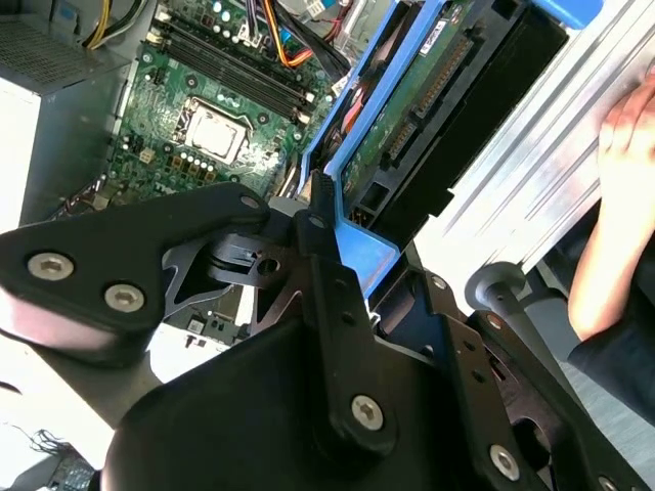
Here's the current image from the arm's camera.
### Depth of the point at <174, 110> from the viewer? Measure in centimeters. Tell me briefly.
Seen from the camera, the point at <174, 110> lies at a depth of 40.0 cm.

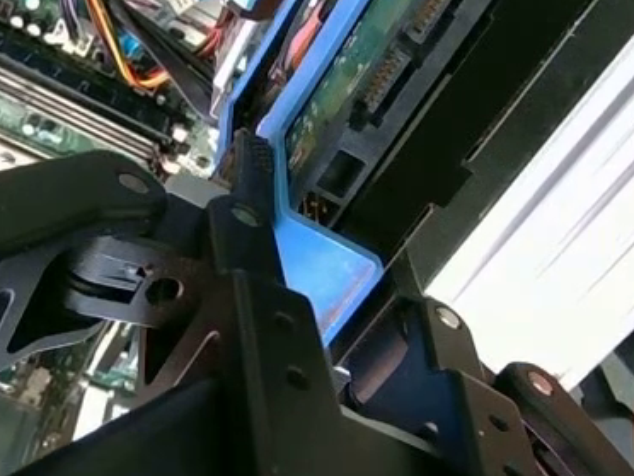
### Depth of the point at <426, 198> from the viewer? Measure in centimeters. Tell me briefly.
Seen from the camera, the point at <426, 198> lies at a depth of 13.8 cm.

